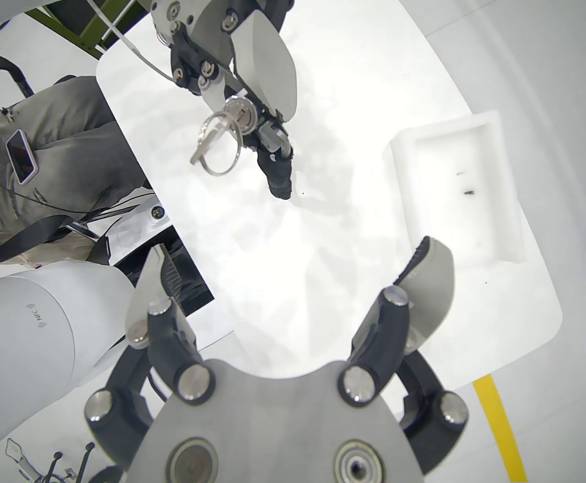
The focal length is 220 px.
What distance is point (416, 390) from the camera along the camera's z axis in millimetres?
75

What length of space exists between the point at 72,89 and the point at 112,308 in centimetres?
63.1

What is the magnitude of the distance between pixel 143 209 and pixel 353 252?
0.752m

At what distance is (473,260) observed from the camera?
0.366 metres

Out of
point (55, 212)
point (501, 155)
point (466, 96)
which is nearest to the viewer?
point (501, 155)

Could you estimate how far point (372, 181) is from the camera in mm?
393

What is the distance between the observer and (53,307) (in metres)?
0.308

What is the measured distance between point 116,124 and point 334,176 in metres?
0.637

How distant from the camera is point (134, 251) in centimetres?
79.6

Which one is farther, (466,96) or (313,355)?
(466,96)

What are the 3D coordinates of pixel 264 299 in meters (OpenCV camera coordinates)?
(-0.039, 0.136, 0.446)

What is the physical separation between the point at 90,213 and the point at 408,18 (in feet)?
3.081

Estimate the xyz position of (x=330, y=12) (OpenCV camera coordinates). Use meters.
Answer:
(0.090, -0.406, 0.371)

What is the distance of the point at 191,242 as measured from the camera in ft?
1.512

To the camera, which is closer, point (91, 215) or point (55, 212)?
point (55, 212)

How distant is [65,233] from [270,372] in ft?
2.656

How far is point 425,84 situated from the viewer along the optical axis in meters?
0.360

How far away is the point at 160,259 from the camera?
10.6 cm

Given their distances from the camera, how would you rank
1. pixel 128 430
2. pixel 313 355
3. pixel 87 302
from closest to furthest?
pixel 128 430, pixel 87 302, pixel 313 355

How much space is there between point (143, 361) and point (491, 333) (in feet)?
1.826

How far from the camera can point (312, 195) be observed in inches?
16.25

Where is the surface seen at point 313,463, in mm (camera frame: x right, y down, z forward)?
(7, 50, 44)

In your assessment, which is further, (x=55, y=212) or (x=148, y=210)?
(x=148, y=210)
